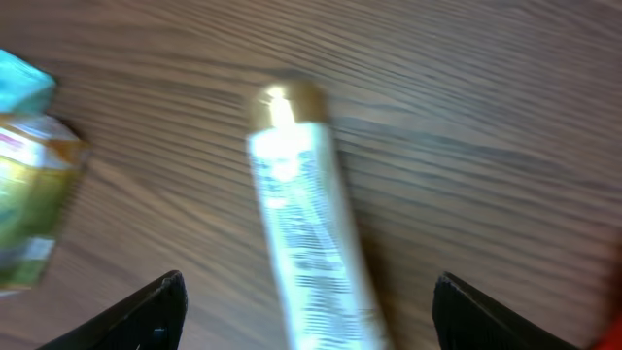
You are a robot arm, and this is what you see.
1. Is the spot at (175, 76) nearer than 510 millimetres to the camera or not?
Yep
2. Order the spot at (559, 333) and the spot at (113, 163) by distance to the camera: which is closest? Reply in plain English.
Comparing the spot at (559, 333) with the spot at (113, 163), the nearer to the camera is the spot at (559, 333).
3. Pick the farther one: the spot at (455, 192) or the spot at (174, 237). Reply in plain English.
Looking at the spot at (455, 192) and the spot at (174, 237), the one further back is the spot at (174, 237).
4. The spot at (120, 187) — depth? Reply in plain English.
The spot at (120, 187) lies at roughly 249 millimetres from the camera.
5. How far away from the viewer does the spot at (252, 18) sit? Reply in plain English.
The distance between the lens and the spot at (252, 18) is 226 millimetres.
